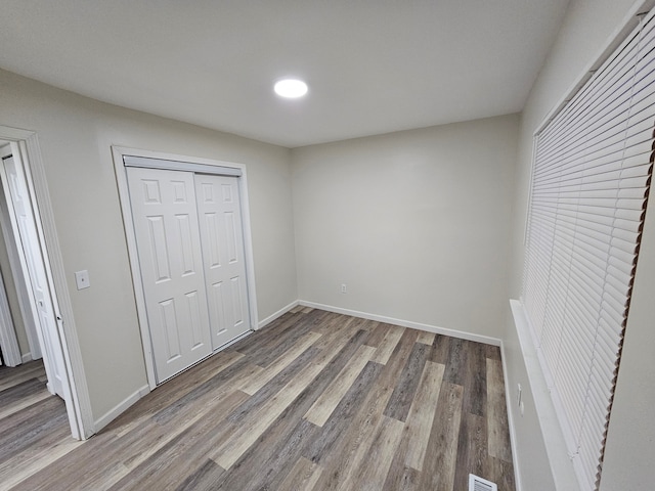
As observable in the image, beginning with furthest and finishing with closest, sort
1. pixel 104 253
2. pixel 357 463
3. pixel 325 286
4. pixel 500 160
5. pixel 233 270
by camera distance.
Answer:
pixel 325 286 > pixel 233 270 > pixel 500 160 > pixel 104 253 > pixel 357 463

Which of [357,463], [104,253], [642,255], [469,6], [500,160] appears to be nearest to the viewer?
[642,255]

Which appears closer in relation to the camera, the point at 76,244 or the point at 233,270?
the point at 76,244

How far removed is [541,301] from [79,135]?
3.01m

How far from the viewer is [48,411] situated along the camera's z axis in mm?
2111

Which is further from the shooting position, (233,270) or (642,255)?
(233,270)

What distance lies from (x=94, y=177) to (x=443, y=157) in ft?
10.0

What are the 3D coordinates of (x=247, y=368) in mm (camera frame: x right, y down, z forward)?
(-802, 1231, 2625)

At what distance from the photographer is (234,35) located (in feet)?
3.91

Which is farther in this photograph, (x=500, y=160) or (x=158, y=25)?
(x=500, y=160)

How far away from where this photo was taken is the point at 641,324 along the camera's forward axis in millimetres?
522

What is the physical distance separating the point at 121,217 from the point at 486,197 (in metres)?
3.27

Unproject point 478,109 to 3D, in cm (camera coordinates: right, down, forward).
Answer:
(131, -118, 228)

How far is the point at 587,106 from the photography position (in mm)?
903

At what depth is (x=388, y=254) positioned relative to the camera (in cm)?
328

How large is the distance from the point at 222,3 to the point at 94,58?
2.80 feet

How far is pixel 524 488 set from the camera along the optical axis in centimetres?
130

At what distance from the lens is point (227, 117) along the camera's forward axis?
7.47ft

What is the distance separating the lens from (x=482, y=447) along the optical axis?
67.1 inches

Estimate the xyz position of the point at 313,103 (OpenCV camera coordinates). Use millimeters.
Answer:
(-107, -1098, 2037)

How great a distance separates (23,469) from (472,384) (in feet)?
10.5

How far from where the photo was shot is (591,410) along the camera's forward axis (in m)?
0.73

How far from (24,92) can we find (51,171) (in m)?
0.44
